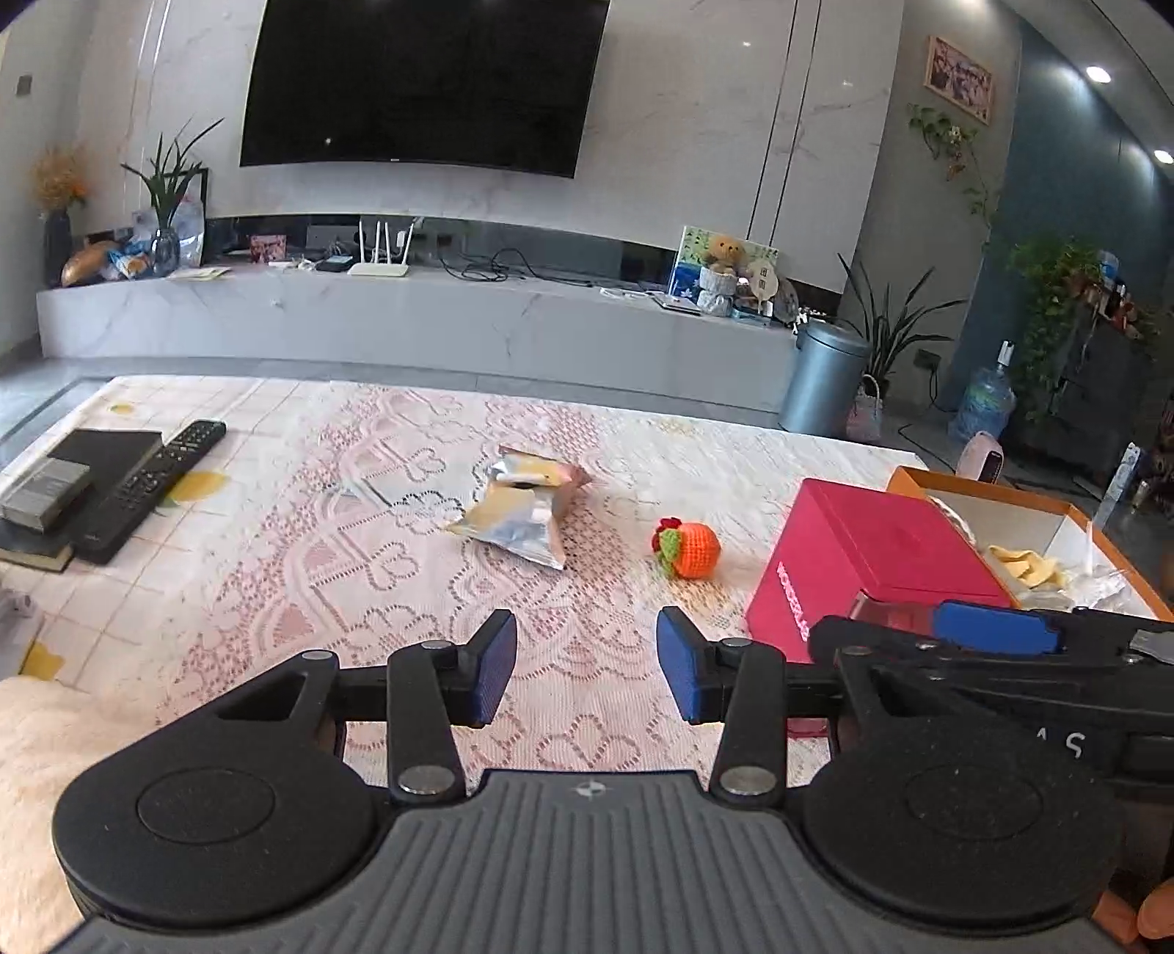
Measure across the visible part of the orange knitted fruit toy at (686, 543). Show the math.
True size ≈ 4.0 cm
Edges: (679, 576), (691, 523)
Size in the image = √((691 − 679)² + (576 − 523)²) = 54 px
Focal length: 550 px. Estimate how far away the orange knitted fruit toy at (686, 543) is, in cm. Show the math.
Distance = focal length × true size / size in the image = 550 × 4.0 / 54 = 40.7 cm
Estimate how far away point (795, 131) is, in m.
1.587
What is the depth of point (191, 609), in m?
0.281
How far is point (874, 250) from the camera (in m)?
1.869
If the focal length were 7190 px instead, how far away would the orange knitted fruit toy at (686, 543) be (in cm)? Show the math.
Distance = focal length × true size / size in the image = 7190 × 4.0 / 54 = 532.6 cm
